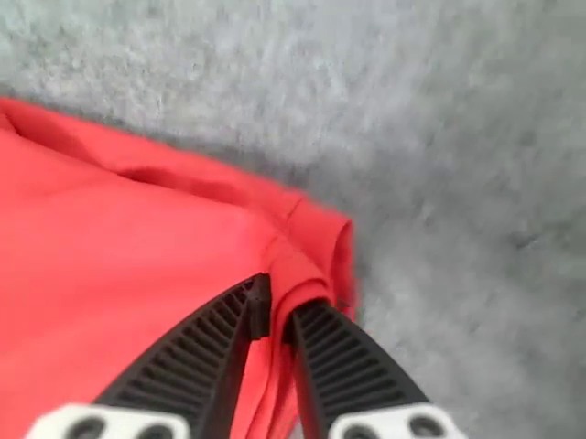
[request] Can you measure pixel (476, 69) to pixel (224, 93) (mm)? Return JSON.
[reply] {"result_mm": 98}
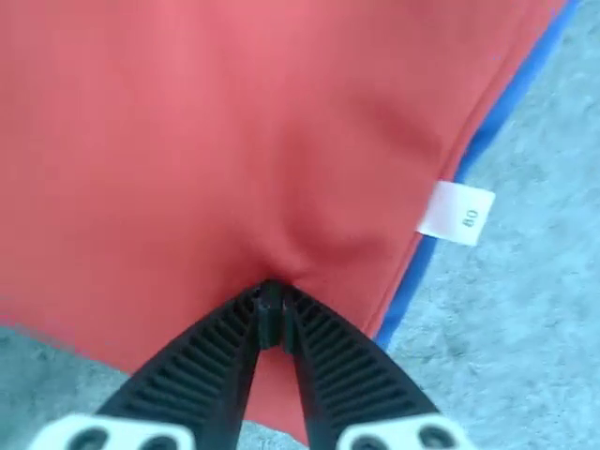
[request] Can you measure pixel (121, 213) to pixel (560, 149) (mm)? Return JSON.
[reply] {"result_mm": 214}
